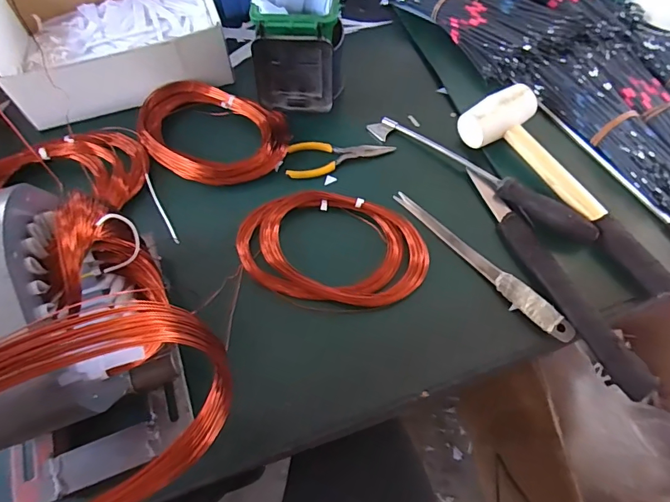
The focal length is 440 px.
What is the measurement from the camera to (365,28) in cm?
61.6

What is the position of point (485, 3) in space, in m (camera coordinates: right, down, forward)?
(0.198, -0.324, 0.579)

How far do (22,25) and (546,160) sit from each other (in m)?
0.657

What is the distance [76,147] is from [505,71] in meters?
0.512

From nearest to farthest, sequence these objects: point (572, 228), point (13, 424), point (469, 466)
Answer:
point (13, 424) → point (572, 228) → point (469, 466)

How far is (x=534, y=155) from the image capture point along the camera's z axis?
47.7 centimetres

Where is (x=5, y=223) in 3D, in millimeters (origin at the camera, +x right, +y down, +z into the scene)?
(-176, -15, 234)

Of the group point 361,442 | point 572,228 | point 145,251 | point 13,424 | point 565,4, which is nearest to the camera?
point 13,424

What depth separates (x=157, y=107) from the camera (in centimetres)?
51.0

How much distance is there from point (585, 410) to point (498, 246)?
47.6cm

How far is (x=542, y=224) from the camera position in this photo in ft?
1.495

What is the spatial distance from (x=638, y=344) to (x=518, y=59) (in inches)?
28.65

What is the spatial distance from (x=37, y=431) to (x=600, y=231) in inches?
19.37

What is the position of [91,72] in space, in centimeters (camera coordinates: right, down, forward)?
(-29.1, -21.4, 52.4)

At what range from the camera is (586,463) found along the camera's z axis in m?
0.735

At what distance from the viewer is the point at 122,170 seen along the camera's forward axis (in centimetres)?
47.7

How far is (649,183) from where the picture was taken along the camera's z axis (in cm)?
46.8

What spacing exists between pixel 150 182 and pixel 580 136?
489 millimetres

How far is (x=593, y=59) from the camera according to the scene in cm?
53.8

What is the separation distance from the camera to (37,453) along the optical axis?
0.331m

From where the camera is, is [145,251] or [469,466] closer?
[145,251]

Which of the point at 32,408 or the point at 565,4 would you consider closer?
the point at 32,408

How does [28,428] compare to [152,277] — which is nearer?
[28,428]
